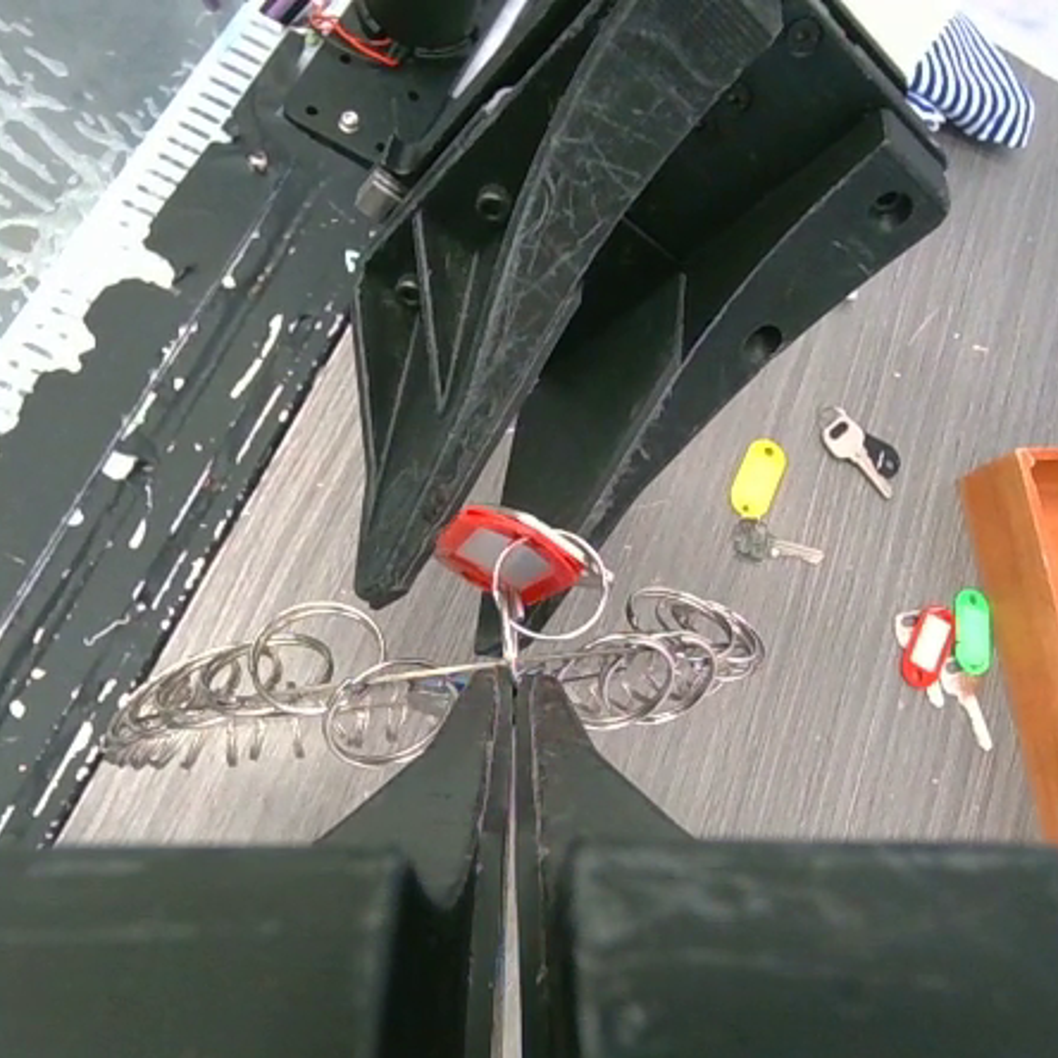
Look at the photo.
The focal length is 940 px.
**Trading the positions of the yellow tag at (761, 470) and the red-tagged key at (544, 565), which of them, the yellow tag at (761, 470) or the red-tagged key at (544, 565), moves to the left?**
the yellow tag

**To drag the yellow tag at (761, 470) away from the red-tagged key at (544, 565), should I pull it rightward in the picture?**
yes

